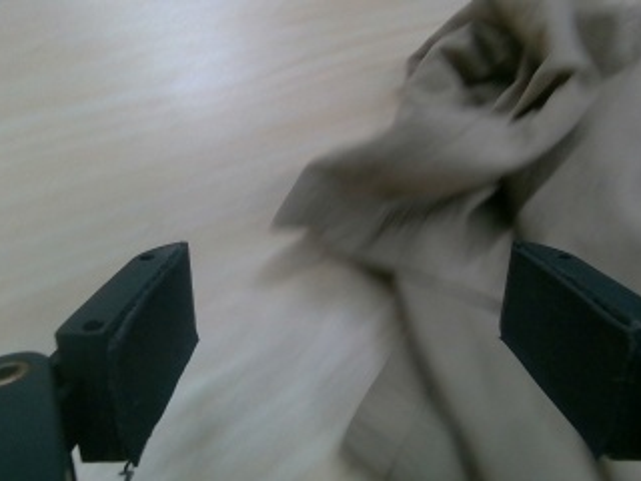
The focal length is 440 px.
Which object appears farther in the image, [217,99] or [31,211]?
[217,99]

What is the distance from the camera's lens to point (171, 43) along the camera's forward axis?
236mm

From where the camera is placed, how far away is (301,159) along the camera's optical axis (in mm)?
208

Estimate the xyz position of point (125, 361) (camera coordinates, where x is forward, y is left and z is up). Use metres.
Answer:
(0.068, 0.031, -0.019)

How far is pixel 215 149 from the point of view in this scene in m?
0.201

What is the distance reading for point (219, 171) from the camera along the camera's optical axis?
0.637 ft

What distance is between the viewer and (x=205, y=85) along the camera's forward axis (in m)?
0.223

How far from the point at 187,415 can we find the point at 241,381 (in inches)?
0.80

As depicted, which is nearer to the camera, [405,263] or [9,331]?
[9,331]

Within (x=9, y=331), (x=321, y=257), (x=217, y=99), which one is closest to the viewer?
(x=9, y=331)

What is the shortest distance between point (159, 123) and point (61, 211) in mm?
62

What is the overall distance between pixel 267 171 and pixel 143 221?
0.059 m

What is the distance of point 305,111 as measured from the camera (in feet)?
0.745

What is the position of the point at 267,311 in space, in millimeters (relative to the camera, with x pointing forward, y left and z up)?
(164, 20, -27)

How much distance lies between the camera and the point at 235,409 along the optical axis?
0.468 ft

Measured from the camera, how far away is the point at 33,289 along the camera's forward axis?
14.9 centimetres

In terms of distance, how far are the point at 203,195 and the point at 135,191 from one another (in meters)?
0.028

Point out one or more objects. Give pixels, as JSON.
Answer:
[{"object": "garment", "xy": [523, 129]}]
